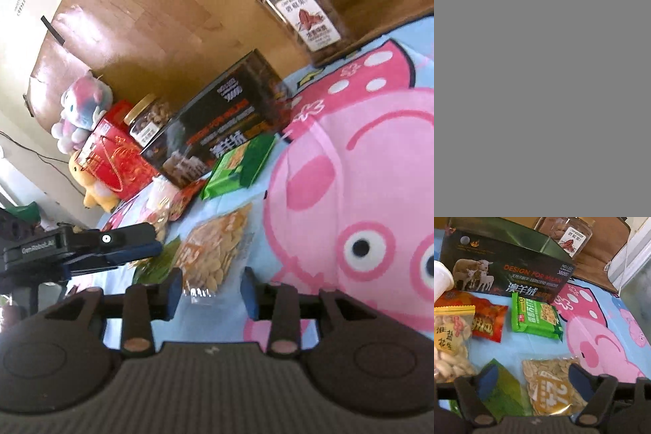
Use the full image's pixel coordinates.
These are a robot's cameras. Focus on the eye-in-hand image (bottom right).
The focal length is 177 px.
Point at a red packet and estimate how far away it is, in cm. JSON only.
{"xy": [487, 317], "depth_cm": 19.5}
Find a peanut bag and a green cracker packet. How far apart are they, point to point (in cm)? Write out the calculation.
Peanut bag: pixel (446, 343), depth ≈ 13.6 cm
Green cracker packet: pixel (536, 317), depth ≈ 23.7 cm
Difference across the image ≈ 8.1 cm
Depth difference = 23.7 - 13.6 = 10.1 cm
Straight-line distance = √(difference across the image² + depth difference²) = √(8.1² + 10.1²) = 12.9 cm
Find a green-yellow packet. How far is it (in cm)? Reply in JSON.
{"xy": [505, 390], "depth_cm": 16.1}
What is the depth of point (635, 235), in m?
0.567
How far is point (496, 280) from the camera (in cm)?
22.9
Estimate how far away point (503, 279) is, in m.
0.232
